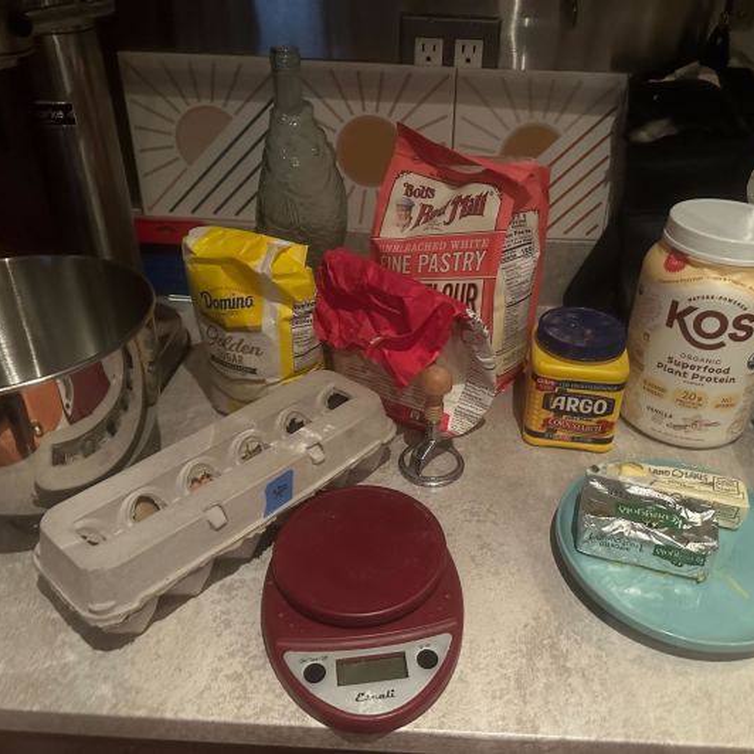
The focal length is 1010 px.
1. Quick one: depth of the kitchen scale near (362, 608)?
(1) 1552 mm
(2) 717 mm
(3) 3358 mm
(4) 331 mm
2
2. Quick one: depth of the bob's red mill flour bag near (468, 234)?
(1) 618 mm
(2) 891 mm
2
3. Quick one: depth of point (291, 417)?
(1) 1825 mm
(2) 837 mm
2
